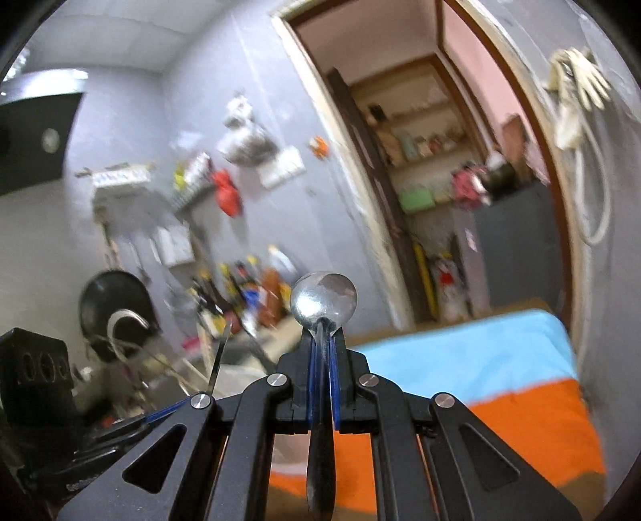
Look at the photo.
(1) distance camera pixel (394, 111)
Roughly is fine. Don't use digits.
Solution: one hundred seventy-one centimetres
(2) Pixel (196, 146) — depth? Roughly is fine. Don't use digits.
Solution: ninety-five centimetres
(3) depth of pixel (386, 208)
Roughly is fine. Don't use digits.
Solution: one hundred forty-nine centimetres
